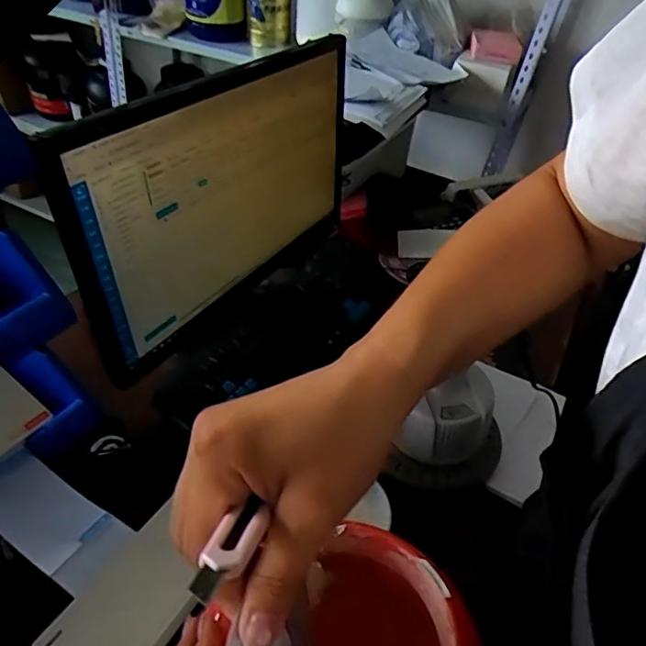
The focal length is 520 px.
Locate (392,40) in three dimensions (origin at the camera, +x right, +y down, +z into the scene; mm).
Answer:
(192, -781, 1446)

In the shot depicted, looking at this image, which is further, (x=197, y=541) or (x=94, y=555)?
(x=94, y=555)

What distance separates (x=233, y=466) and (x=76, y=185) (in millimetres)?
412

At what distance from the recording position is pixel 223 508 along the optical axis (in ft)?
0.651

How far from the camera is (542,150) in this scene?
1625 millimetres

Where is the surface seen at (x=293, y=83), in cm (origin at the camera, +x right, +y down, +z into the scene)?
(-4.4, -35.1, 76.4)

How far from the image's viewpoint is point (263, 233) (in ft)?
2.648

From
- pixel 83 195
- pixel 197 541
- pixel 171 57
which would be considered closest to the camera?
pixel 197 541

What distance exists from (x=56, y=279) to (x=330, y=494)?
47.0 cm

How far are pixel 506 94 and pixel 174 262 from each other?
1.063 m

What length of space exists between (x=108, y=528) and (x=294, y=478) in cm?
45.5

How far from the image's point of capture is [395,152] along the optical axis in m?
1.323

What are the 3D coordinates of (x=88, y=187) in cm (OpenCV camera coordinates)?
(-23.2, -13.4, 51.7)

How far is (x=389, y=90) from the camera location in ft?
3.530

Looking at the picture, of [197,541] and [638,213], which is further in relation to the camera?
[638,213]

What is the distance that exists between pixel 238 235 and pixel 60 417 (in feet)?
1.103

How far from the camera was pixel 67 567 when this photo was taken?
0.527 meters

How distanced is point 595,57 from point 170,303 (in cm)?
52.5

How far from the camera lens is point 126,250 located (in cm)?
58.8

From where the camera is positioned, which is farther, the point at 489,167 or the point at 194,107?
the point at 489,167

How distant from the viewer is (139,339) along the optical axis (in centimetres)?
64.9

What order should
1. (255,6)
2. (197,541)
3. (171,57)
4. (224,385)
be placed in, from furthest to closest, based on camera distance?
(171,57)
(255,6)
(224,385)
(197,541)

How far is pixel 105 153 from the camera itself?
51.7 centimetres
